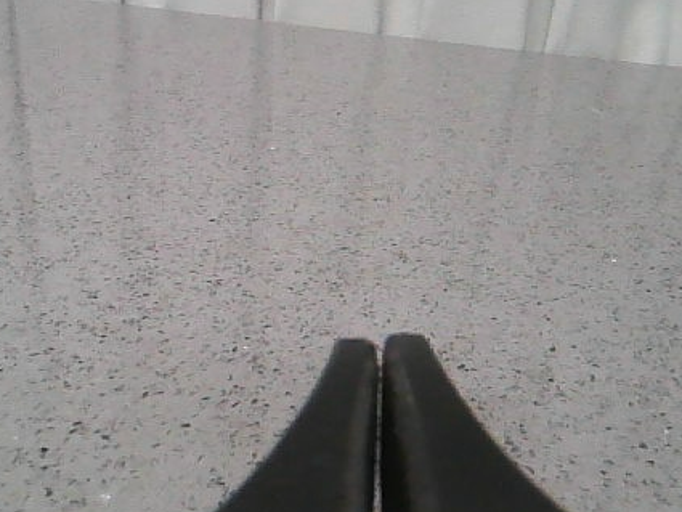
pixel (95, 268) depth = 13.3 inches
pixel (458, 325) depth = 12.6 inches
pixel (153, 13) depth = 28.3 inches
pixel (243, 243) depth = 14.4 inches
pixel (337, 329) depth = 12.2 inches
